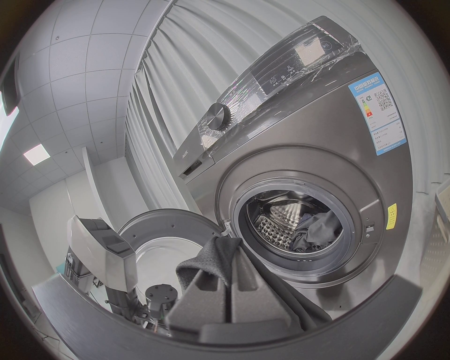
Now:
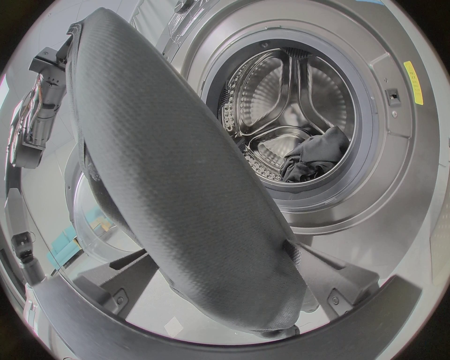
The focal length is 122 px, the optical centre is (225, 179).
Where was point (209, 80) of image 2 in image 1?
[244, 200]
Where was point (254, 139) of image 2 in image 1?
[267, 204]
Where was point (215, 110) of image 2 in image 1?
[244, 208]
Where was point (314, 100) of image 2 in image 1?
hidden
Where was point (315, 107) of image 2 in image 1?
hidden
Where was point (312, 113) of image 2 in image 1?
hidden
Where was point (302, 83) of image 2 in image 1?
hidden
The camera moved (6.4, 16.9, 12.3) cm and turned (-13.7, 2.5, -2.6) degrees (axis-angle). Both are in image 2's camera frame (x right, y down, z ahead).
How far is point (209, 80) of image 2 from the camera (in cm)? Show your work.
Match in image 1: (244, 200)
Lens distortion: too large to triangulate
Depth by eye ~ 19.4 cm
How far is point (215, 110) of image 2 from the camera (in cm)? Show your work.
Match in image 1: (244, 208)
Lens distortion: too large to triangulate
Depth by eye ~ 27.0 cm
